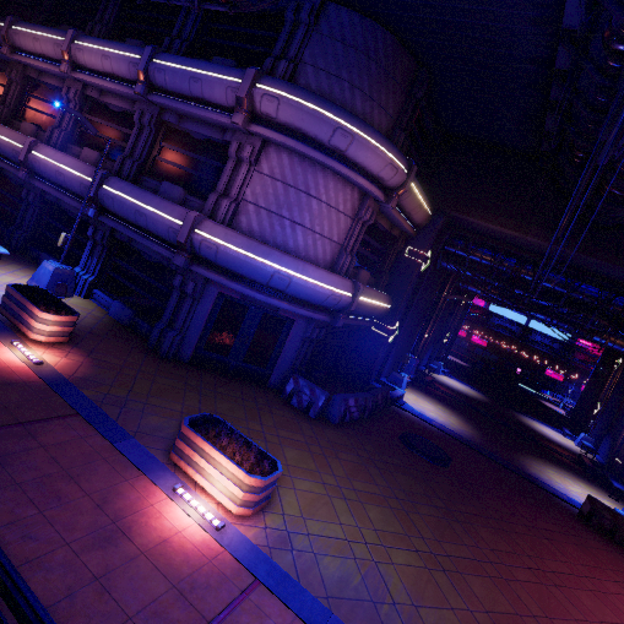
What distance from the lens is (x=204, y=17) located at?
1411 centimetres

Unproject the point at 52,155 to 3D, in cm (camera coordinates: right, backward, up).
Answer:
(-1011, -1581, 620)

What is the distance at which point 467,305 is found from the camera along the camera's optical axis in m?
44.0

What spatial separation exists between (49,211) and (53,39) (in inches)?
276

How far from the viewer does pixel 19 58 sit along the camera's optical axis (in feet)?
59.4

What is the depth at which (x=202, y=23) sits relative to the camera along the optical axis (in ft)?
46.5

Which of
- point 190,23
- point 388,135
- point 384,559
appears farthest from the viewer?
point 190,23

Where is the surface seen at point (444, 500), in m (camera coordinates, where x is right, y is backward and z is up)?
(3.88, -11.45, -5.43)

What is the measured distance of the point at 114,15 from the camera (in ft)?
53.4

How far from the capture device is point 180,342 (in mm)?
13266

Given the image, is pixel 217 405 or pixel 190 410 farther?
pixel 217 405

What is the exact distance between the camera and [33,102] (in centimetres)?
1899

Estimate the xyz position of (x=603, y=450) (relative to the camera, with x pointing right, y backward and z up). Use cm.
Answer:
(2072, -2695, -975)

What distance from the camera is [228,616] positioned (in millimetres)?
5716

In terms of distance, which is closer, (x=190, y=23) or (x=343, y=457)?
(x=343, y=457)

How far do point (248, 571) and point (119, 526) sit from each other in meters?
2.10

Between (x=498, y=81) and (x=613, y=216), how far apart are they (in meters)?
6.34

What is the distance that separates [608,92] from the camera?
862 cm

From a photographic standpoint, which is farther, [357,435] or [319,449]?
[357,435]

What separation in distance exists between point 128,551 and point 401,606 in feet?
15.2

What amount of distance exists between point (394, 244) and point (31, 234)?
15.9 m

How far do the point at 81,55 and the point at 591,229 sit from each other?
21.2m

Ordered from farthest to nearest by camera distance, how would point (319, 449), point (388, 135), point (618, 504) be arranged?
1. point (618, 504)
2. point (388, 135)
3. point (319, 449)
